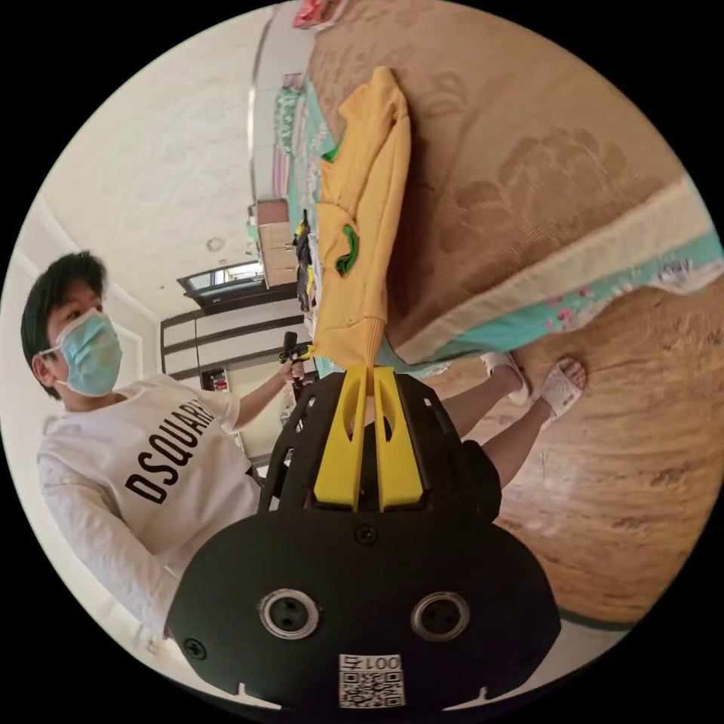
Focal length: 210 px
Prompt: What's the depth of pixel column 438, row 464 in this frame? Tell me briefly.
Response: Looking through the camera, pixel column 438, row 464 is about 6.7 cm away.

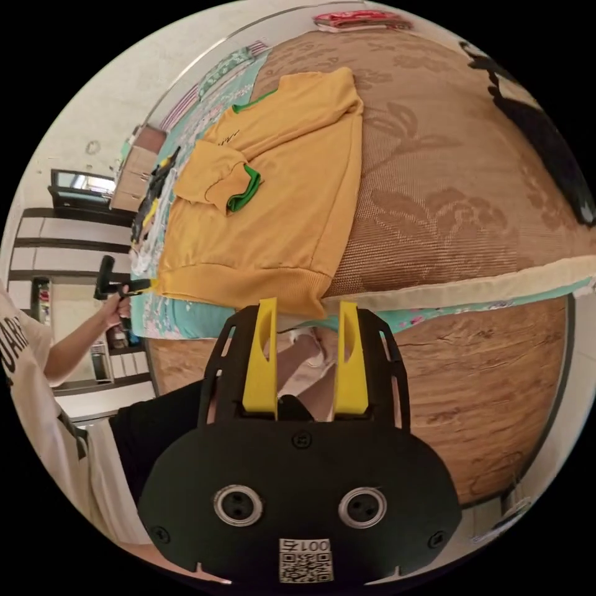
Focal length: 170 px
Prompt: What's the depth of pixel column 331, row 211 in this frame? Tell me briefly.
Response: Looking through the camera, pixel column 331, row 211 is about 16.1 cm away.

